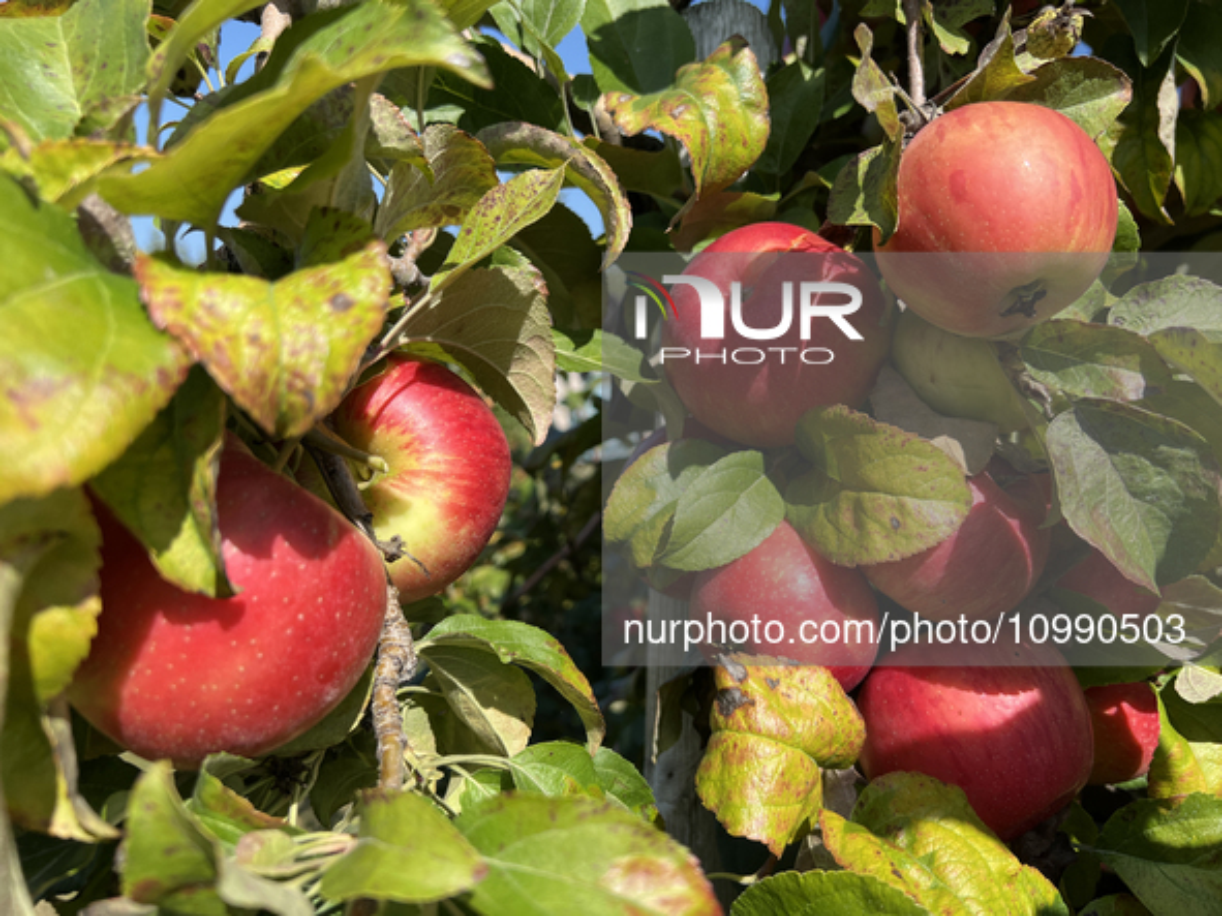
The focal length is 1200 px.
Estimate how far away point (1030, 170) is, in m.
0.376
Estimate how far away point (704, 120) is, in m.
0.456
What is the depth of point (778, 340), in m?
0.432
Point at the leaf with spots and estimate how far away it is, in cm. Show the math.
Position in the image: (276, 331)
Opposite edges: (154, 319), (371, 340)
Size in pixels = sqrt((371 - 154)**2 + (340 - 319)**2) = 218 px
True size ~ 4.9 cm
Distance = focal length * true size / size in pixels = 1200 * 4.9 / 218 = 27.0 cm
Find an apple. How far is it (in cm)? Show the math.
Position in the image: (238, 639)
Opposite edges: (98, 726), (358, 532)
Size in pixels = sqrt((358 - 98)**2 + (726 - 532)**2) = 324 px
True size ~ 8.3 cm
Distance = focal length * true size / size in pixels = 1200 * 8.3 / 324 = 30.7 cm
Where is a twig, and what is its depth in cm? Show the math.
Position in the image: (389, 689)
Opposite edges: (389, 786), (393, 586)
Size in pixels = sqrt((393 - 389)**2 + (786 - 586)**2) = 200 px
True size ~ 6.0 cm
Distance = focal length * true size / size in pixels = 1200 * 6.0 / 200 = 36.0 cm
